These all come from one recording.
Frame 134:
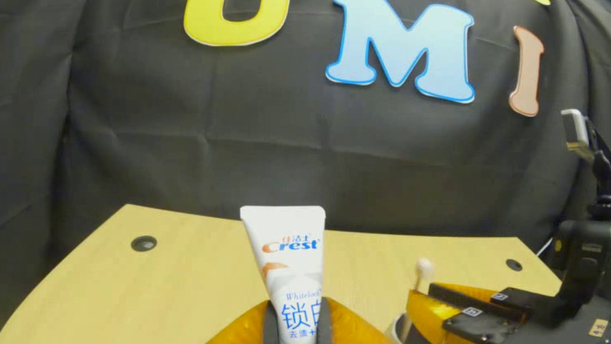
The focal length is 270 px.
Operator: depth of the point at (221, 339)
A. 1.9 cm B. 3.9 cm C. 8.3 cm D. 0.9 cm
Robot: C
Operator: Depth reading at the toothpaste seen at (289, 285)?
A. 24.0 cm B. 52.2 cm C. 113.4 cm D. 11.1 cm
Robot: D
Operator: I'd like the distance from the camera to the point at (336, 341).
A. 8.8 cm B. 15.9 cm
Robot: A
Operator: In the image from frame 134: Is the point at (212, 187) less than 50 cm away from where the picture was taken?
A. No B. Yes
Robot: A
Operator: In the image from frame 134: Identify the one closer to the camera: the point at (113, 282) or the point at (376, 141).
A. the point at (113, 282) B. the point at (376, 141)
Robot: A
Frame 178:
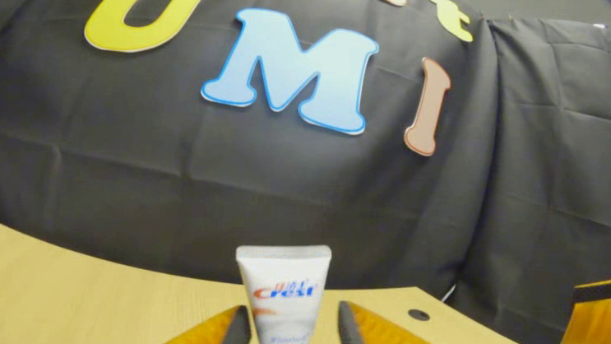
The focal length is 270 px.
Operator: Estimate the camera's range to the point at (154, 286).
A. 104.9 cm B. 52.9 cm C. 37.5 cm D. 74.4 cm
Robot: C
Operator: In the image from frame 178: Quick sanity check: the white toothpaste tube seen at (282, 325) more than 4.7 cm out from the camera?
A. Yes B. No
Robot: A
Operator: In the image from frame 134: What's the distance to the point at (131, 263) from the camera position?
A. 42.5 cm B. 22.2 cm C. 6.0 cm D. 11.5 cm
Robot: A
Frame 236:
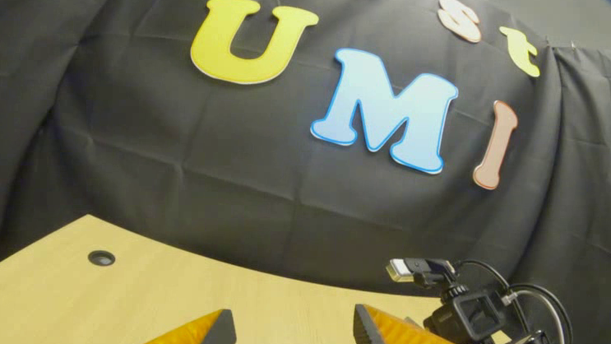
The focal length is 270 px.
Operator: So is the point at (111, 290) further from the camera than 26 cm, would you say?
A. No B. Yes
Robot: B
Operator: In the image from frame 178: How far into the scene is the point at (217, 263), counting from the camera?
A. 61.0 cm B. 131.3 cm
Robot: A
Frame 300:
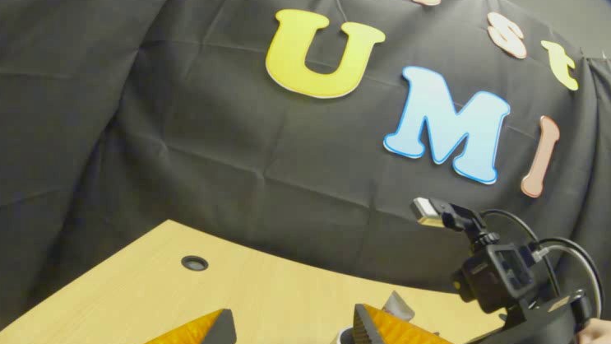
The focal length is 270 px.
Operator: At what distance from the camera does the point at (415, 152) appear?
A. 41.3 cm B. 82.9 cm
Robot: B
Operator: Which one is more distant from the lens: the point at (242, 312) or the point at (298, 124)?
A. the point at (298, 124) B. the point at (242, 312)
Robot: A
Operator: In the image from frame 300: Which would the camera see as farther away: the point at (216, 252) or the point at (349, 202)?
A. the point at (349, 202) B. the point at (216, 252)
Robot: A
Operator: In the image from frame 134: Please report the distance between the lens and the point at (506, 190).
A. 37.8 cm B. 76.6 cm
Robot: B
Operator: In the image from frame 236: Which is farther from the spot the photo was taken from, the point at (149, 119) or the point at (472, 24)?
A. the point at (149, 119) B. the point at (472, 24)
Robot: B
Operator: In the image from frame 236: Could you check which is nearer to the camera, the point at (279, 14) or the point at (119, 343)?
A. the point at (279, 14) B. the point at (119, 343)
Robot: B
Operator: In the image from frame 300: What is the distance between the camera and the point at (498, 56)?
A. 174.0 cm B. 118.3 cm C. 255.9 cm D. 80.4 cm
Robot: D
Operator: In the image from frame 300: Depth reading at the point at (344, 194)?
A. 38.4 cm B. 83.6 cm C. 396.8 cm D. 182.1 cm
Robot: B
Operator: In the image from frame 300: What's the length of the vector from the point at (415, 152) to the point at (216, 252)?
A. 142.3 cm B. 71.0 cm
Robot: B
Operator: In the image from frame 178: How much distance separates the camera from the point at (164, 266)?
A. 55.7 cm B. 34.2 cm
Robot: A
